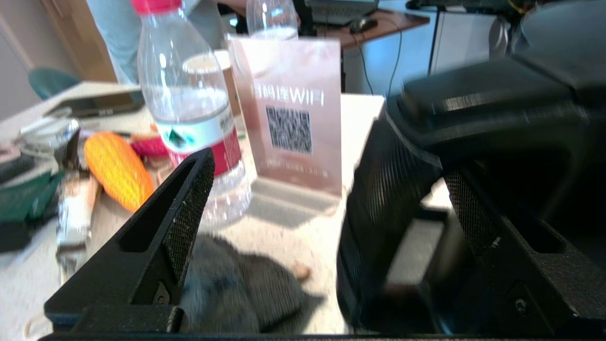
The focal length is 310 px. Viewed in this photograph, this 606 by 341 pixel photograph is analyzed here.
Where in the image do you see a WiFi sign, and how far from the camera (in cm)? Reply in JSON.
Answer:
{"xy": [289, 123], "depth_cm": 28.4}

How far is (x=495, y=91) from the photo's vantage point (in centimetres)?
8.2

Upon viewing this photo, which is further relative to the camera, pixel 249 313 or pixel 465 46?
pixel 465 46

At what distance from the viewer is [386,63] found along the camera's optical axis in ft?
5.144

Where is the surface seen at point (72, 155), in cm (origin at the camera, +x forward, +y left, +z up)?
(37.8, 28.8, 2.5)

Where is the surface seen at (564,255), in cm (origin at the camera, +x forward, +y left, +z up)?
(7.1, -6.1, -1.9)

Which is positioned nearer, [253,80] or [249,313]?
[249,313]

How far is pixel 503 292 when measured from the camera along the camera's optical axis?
81mm

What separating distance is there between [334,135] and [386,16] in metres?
1.048

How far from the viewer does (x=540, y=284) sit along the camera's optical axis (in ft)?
0.221

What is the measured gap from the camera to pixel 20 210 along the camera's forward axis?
31.1cm

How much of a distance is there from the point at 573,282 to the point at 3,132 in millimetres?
719

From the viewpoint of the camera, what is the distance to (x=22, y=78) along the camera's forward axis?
142.5 centimetres

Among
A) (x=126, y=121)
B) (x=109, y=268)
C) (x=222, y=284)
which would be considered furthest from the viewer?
(x=126, y=121)

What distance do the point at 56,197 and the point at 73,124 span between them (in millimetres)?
109

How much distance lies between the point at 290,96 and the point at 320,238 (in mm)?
131

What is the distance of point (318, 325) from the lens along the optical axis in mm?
220

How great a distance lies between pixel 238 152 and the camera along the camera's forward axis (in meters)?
0.283
